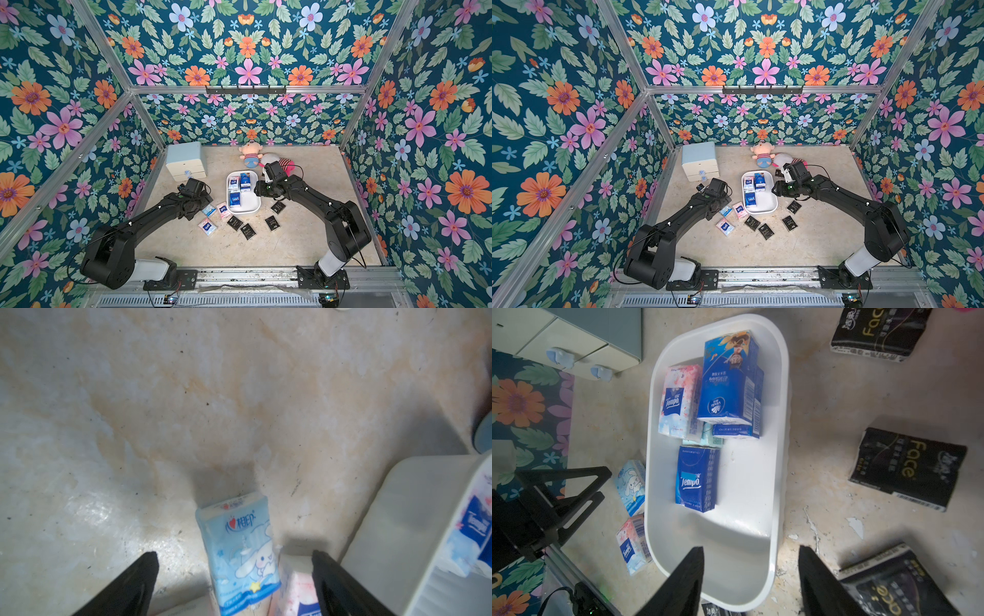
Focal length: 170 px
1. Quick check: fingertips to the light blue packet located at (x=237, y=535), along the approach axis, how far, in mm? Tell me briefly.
Close to 18 mm.
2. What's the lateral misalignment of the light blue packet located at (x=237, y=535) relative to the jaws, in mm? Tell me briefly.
Around 1 mm left.
